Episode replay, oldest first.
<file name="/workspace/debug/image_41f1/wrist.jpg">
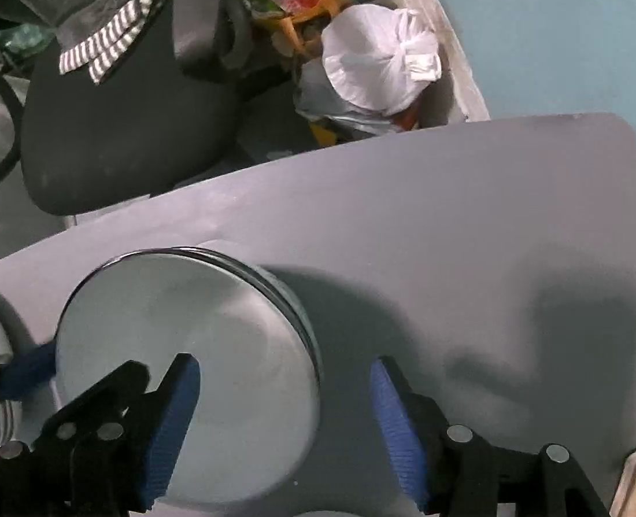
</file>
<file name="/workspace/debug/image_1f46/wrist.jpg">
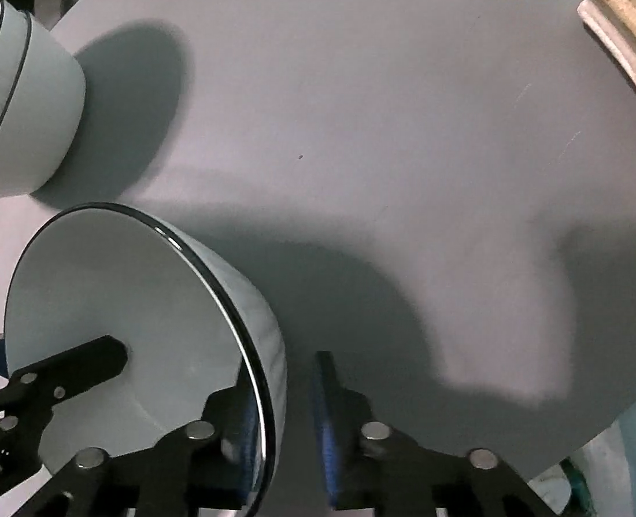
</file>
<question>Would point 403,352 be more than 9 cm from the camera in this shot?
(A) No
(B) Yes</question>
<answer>(B) Yes</answer>
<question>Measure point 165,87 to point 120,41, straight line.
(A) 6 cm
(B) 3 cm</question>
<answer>(A) 6 cm</answer>
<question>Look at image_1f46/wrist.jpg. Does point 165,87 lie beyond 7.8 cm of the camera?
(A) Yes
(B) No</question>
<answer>(A) Yes</answer>
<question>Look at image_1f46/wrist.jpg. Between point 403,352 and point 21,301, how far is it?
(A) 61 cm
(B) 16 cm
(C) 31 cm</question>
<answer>(B) 16 cm</answer>
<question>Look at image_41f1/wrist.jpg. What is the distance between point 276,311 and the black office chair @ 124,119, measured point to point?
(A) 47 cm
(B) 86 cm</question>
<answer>(A) 47 cm</answer>
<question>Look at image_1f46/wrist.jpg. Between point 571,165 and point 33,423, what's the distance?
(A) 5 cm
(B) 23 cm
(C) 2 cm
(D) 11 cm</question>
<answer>(B) 23 cm</answer>
